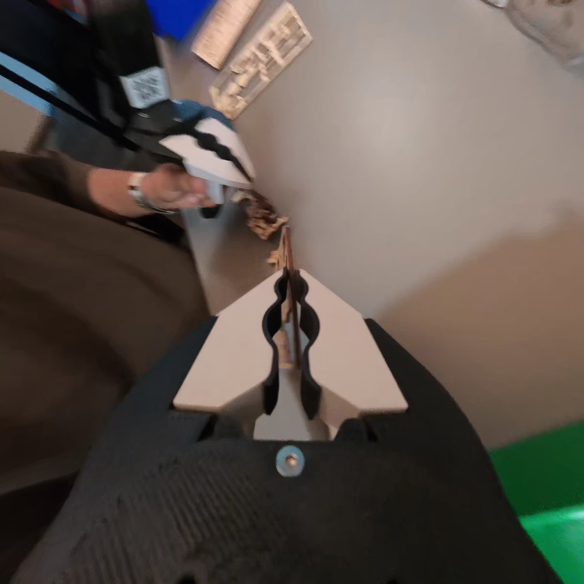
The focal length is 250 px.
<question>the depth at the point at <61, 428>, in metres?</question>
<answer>0.26 metres</answer>
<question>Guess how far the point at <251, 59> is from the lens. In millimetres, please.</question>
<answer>377 millimetres</answer>
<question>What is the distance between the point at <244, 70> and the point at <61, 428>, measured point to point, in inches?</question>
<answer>21 inches</answer>
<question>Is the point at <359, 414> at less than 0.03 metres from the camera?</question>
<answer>no</answer>
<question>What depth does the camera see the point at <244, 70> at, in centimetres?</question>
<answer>38 centimetres</answer>
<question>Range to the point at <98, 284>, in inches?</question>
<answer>13 inches</answer>
